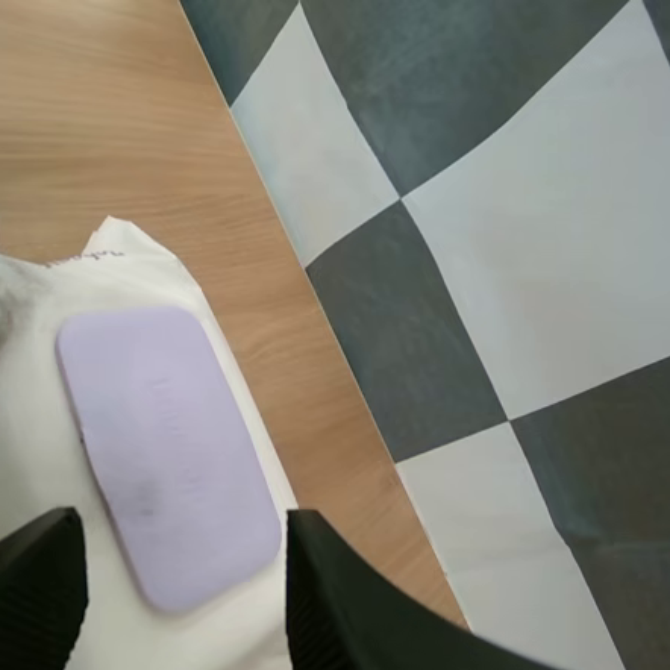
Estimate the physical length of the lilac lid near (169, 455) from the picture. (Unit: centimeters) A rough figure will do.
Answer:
Looks like 11 centimeters.
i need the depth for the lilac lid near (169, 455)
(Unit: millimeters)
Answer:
I'd say 209 millimeters.
